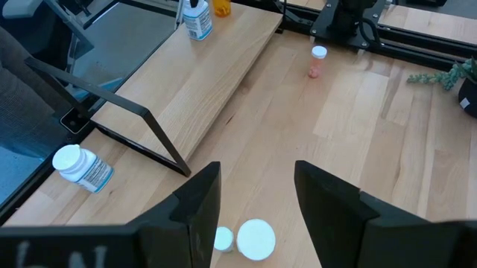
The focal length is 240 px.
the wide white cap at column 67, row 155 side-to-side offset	25.3 centimeters to the left
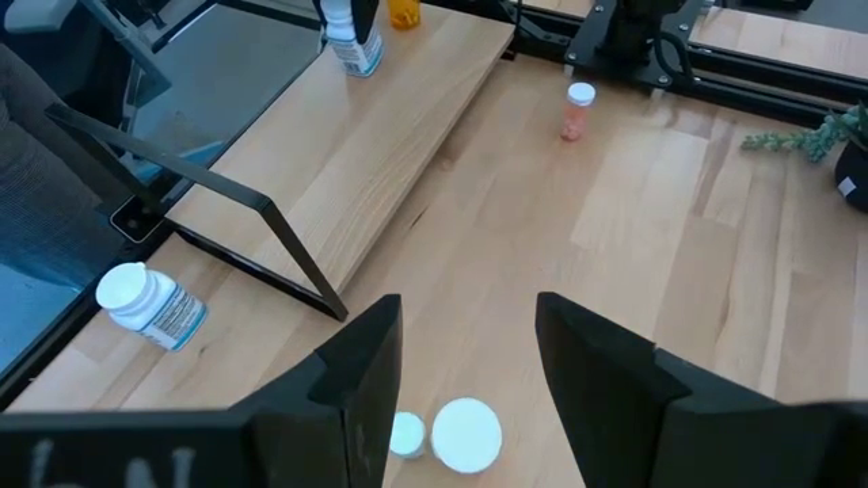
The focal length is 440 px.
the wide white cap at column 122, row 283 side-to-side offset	25.3 centimeters to the left
